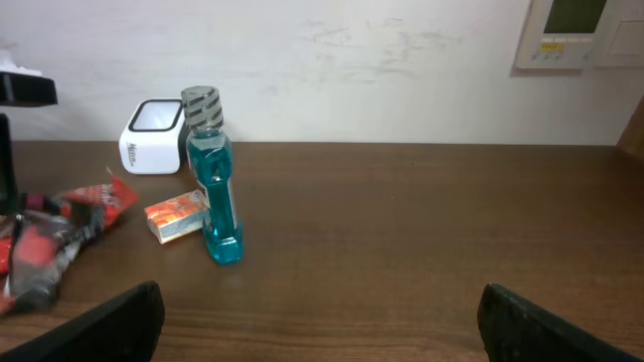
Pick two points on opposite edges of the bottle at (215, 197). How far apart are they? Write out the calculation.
Physical span ≈ 17.7 cm
Edge pixels: (200, 86), (225, 264)
Apparent span = sqrt((225 - 200)^2 + (264 - 86)^2) = 180 px
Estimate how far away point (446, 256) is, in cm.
35.2
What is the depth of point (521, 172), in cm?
52.4
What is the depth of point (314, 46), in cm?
54.7
